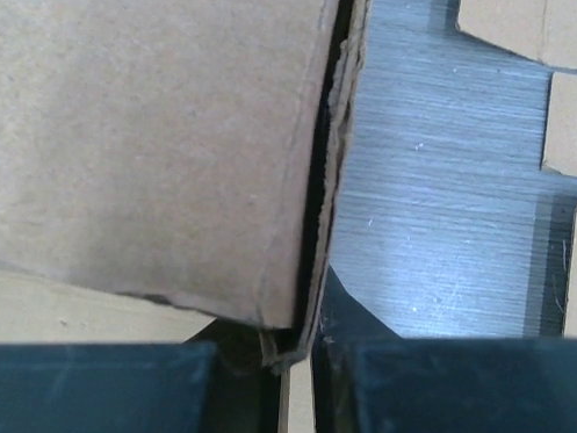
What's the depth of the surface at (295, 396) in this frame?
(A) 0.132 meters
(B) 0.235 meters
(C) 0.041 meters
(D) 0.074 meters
(B)
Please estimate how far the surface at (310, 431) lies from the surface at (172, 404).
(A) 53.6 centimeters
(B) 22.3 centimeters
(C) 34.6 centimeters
(B)
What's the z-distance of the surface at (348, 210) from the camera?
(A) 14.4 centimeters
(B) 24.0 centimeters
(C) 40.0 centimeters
(B)
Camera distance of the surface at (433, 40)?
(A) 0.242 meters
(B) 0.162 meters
(A)
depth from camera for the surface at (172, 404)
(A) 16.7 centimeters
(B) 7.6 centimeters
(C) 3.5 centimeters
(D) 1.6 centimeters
(C)
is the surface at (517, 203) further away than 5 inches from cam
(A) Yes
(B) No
(A)
